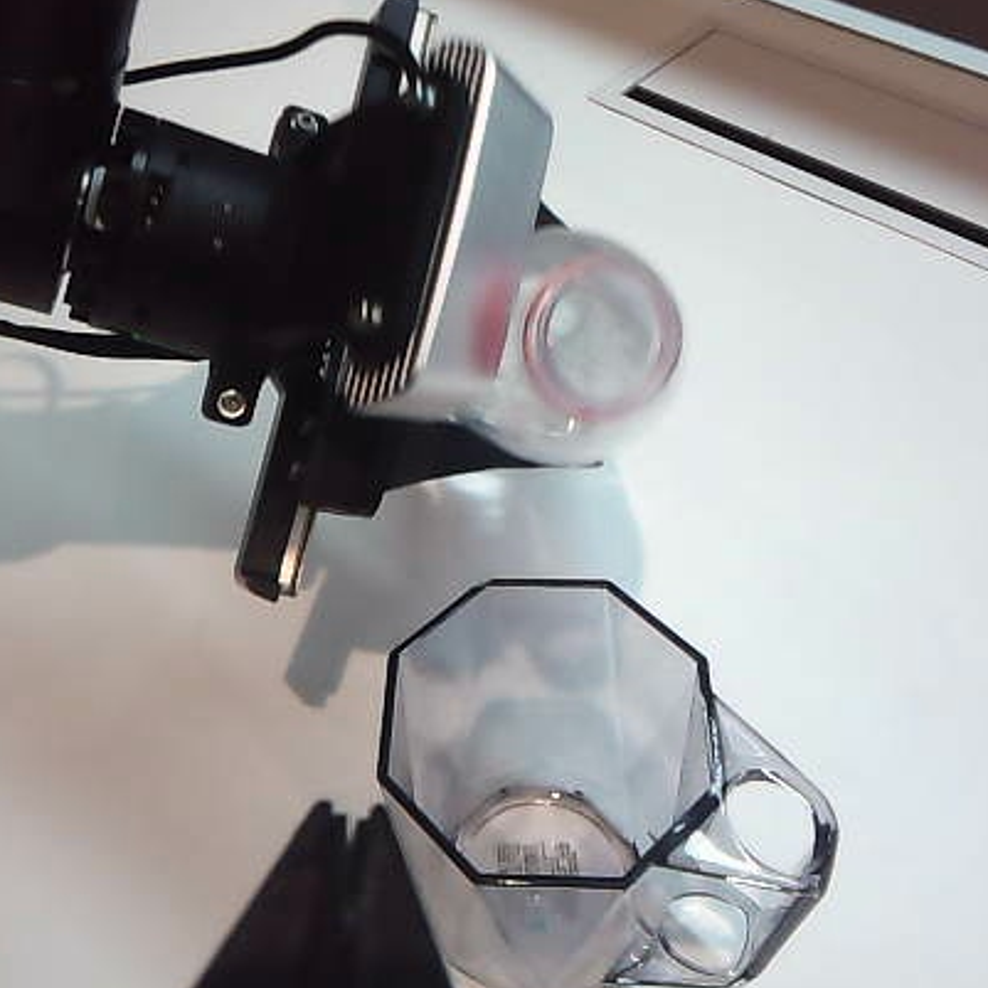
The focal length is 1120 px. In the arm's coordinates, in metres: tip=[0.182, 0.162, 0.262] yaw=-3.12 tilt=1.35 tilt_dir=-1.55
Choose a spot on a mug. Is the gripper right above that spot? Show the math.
Mug: pixel (558, 794)
Where the gripper would land: below the picture
Gap right in the picture ≈ 0.038 m
Gap up in the picture ≈ 0.124 m
Picture right, in the arm's axes = (cos(yaw), sin(yaw)) = (cos(-3.12), sin(-3.12)) = (-1.000, -0.022)
Picture up, in the arm's axes = (-sin(yaw), cos(yaw)) = (0.022, -1.000)
Move = gap right × picture right + gap up × picture up = 0.038 × (-1.000, -0.022) + 0.124 × (0.022, -1.000) = (-0.035, -0.125) m
Goal = tip + move = (0.182, 0.162) + (-0.035, -0.125) = (0.147, 0.037) m
Distance to move = √((-0.035)² + (-0.125)²) = 0.130 m
Lined up (within 0.02 m)? 0.130 ≥ 0.02, so no
